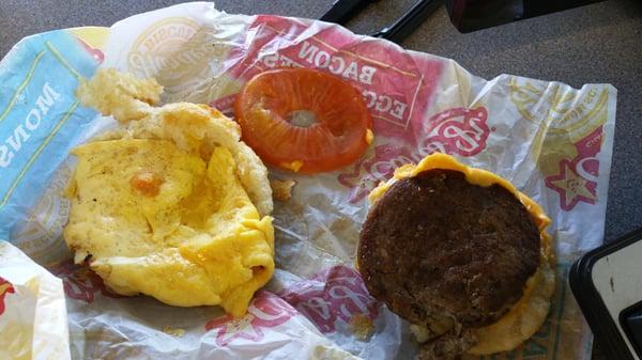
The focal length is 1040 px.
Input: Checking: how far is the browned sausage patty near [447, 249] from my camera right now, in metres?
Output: 0.47 metres.
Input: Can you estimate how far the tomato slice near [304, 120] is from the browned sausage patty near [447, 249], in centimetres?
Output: 12 centimetres.
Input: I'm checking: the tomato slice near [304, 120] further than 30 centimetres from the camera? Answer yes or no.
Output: Yes.
